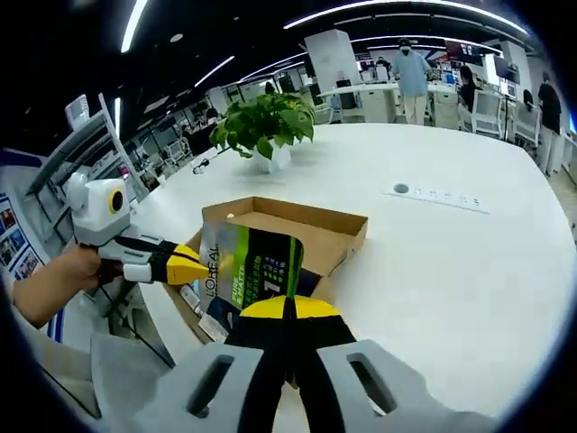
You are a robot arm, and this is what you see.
Quick one: depth of pixel (423, 318)? Give it in centimetres.
19.0
From the camera's point of view, is the potted plant near (261, 122) or the shoe box near (297, 221) farther away?
potted plant
Who's farther from the camera here, the flat socket strip near (433, 195) or pixel (290, 245)?
flat socket strip near (433, 195)
How much is the distance from pixel (140, 162) to the potted plant near (261, 122)? Give it in centimetres.
619.5
i need the depth for pixel (140, 162)
Give it in centimetres.
447.0
Depth of the pouch near (252, 271) from the viewer? Give it in centimetres.
14.8
How far off is pixel (409, 84) from whoever took this picture? Give it in centimetres.
161.8
Which object has the greater depth, pixel (274, 173) or pixel (325, 77)?
pixel (325, 77)
